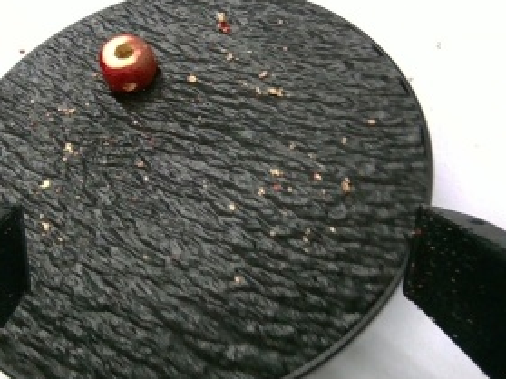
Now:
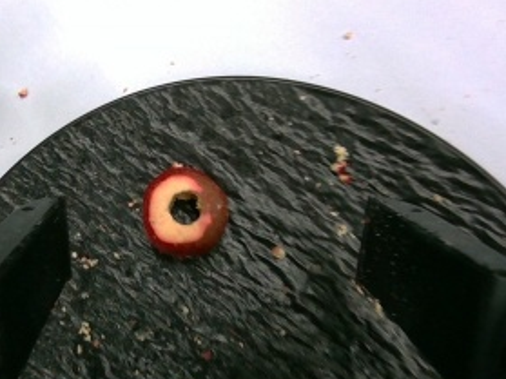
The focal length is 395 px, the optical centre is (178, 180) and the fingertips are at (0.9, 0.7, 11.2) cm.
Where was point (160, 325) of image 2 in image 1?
[119, 135]
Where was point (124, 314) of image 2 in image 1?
[95, 134]
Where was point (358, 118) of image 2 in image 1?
out of view
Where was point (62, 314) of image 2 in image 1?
[52, 142]
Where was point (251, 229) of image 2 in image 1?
[174, 70]
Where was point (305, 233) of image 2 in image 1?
[207, 65]
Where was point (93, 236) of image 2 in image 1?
[71, 95]
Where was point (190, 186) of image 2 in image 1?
[126, 37]
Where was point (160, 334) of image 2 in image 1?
[120, 140]
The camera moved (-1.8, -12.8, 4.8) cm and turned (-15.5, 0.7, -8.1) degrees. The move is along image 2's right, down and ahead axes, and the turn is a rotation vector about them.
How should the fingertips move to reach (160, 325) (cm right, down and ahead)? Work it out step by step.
In image 1: (119, 135)
Lens distortion: small
Corrected for the turn = (119, 135) rotated by (15.5, -0.7, 8.1) degrees = (125, 11)
Parallax in y = 11 - 325 = -314 px
Pixels from centre = 11 - 180 = -169 px
Depth = (focal length * move down - pixels from centre * move ahead) / parallax = (395 * (-12.8) - (-169) * 4.8) / (-314) = (-5056 - (-811.2)) / (-314) = -4244.8 / (-314) = 13.5 cm
Right of the camera = (x - centre x) * depth / focal length = (160 - 178) * 13.5 / 395 = -0.6 cm
Down from the camera = (y - centre y) * depth / focal length = (325 - 180) * 13.5 / 395 = 5.0 cm
Offset = (right, down, depth) - fingertips = (-0.6, 5.0, 13.5) - (0.9, 0.7, 11.2) = (-1.5, 4.3, 2.3) cm
If I closed now, would that point be between the fingertips? no
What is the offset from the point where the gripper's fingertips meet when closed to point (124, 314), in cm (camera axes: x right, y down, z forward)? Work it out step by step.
In image 1: (95, 134)
Lens distortion: small
Corrected for the turn = (95, 134) rotated by (15.5, -0.7, 8.1) degrees = (99, 6)
Parallax in y = 6 - 314 = -308 px
Pixels from centre = 6 - 180 = -174 px
Depth = (focal length * move down - pixels from centre * move ahead) / parallax = (395 * (-12.8) - (-174) * 4.8) / (-308) = (-5056 - (-835.2)) / (-308) = -4220.8 / (-308) = 13.7 cm
Right of the camera = (x - centre x) * depth / focal length = (124 - 178) * 13.7 / 395 = -1.9 cm
Down from the camera = (y - centre y) * depth / focal length = (314 - 180) * 13.7 / 395 = 4.6 cm
Offset = (right, down, depth) - fingertips = (-1.9, 4.6, 13.7) - (0.9, 0.7, 11.2) = (-2.8, 3.9, 2.5) cm
If I closed now, would that point be between the fingertips? no
